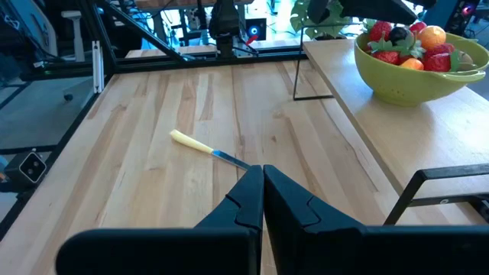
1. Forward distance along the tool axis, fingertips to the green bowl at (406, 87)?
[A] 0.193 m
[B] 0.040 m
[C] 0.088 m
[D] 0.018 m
A
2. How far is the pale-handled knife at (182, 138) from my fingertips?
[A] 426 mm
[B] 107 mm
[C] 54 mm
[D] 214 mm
A
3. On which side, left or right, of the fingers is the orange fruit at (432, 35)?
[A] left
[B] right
B
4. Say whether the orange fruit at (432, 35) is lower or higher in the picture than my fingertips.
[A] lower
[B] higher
B
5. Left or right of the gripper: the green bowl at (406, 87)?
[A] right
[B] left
A
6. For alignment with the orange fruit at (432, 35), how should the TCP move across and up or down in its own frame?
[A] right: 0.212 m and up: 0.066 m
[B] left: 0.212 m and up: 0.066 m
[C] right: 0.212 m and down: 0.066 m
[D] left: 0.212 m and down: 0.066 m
A
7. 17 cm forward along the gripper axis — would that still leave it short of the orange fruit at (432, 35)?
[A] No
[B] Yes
B
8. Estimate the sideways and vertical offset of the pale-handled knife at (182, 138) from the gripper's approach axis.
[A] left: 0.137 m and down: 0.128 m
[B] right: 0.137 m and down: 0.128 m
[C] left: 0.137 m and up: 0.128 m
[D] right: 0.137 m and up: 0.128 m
A
